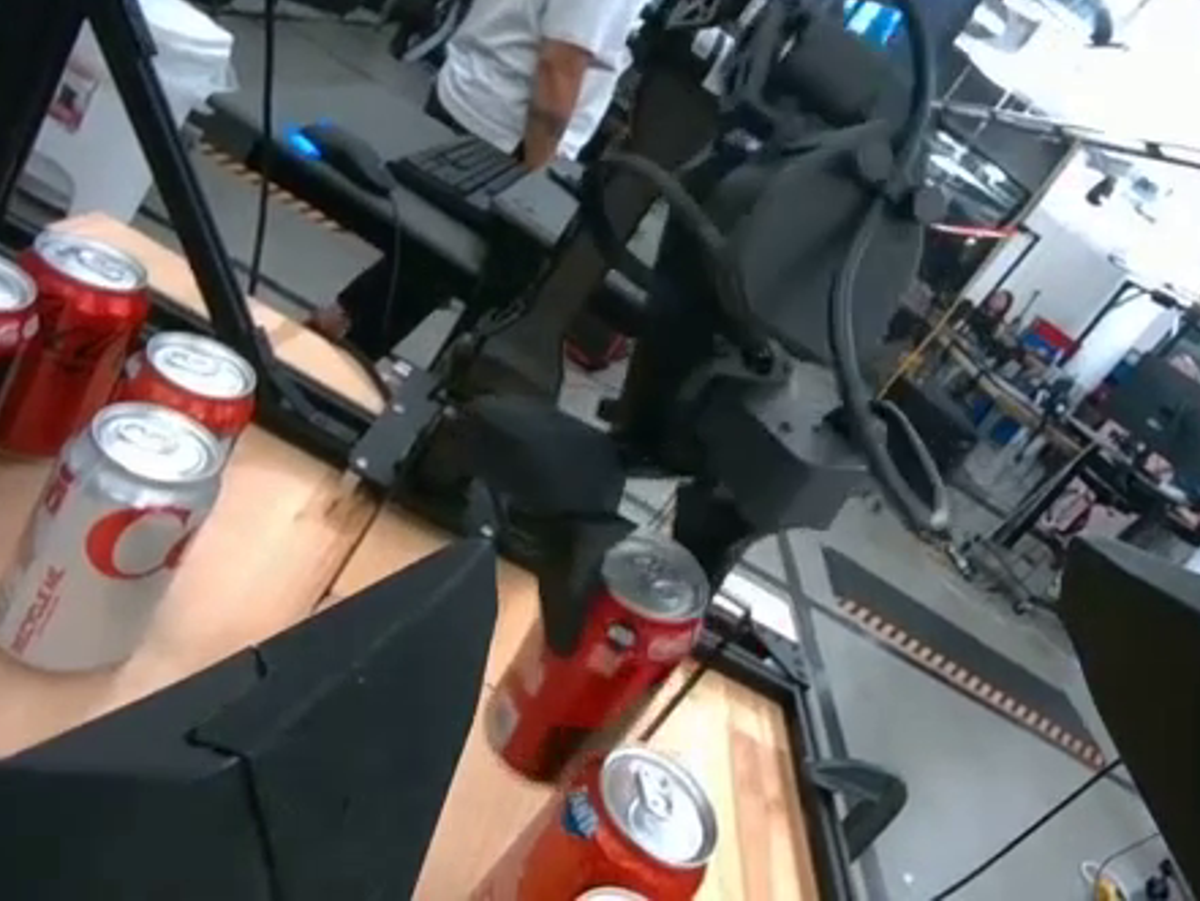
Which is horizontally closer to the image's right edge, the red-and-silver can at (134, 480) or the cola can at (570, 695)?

The cola can

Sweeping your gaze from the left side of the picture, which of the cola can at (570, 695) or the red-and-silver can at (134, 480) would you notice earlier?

The red-and-silver can

